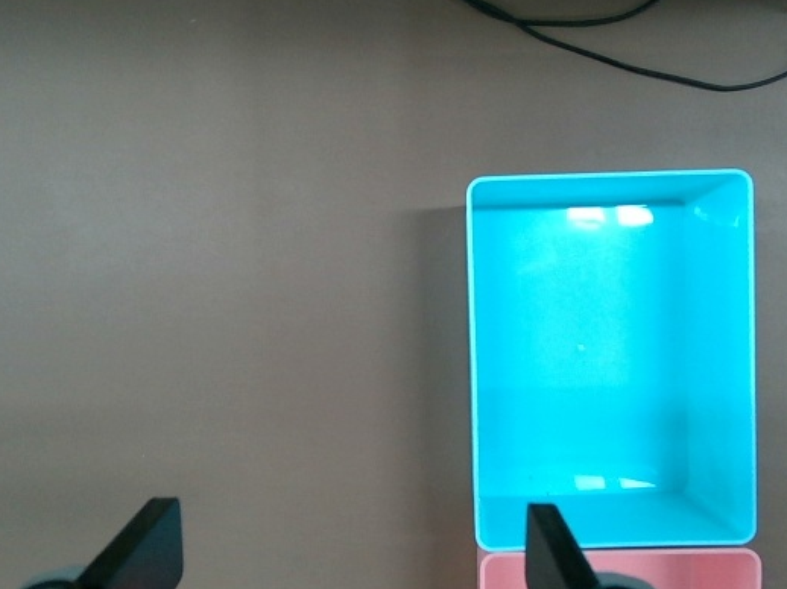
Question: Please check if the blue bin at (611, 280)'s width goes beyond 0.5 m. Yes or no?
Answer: No

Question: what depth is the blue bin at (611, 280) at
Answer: 592 mm

